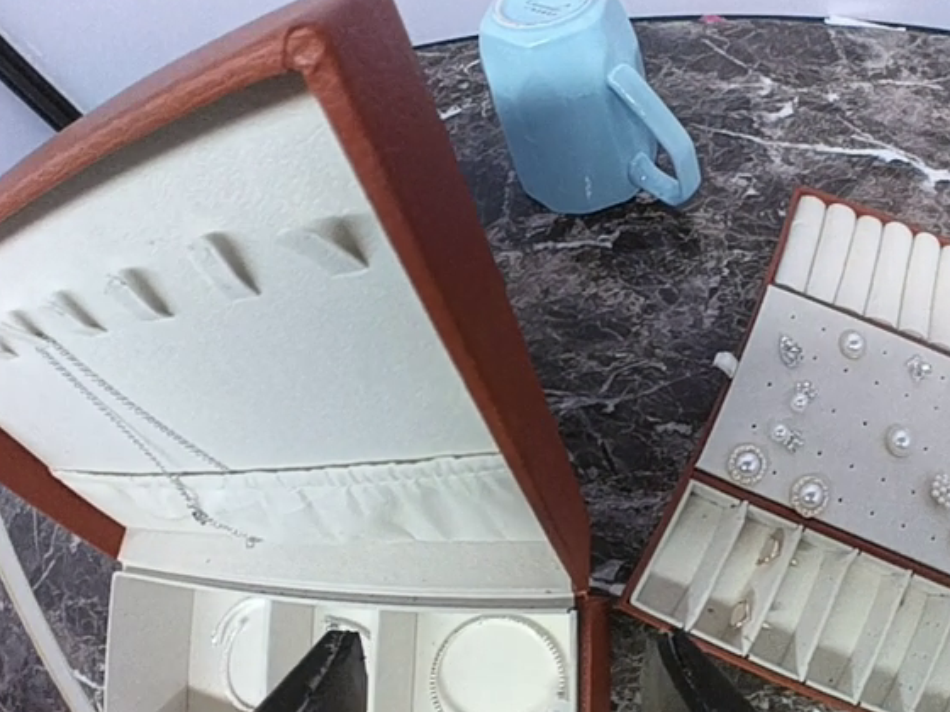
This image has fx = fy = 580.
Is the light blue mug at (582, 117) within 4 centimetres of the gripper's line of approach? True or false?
false
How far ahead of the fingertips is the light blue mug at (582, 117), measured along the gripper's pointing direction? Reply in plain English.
Measured along the approach axis, the fingertips are short of the light blue mug at (582, 117) by 21.0 centimetres.
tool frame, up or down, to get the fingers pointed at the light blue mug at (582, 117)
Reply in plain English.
To aim directly at the light blue mug at (582, 117), the end effector must shift, in its own frame, up.
